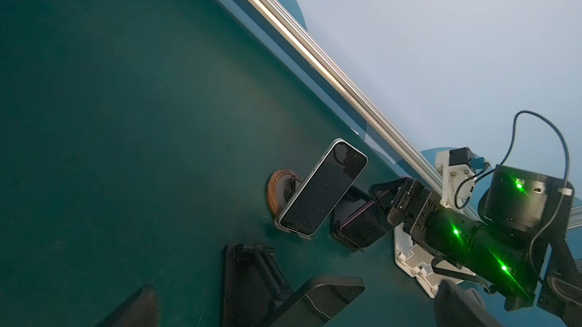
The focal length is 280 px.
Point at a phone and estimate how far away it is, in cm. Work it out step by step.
Location: (330, 179)
Edges: (290, 232), (354, 147)
Apparent size = sqrt((354 - 290)^2 + (232 - 147)^2) = 106 px
Physical size ≈ 14.5 cm
Distance = focal length * physical size / apparent size = 280 * 14.5 / 106 = 38.3 cm
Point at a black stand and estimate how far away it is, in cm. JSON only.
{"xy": [270, 318], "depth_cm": 23.9}
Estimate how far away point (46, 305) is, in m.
0.214
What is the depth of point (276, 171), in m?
0.439
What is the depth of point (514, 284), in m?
0.262
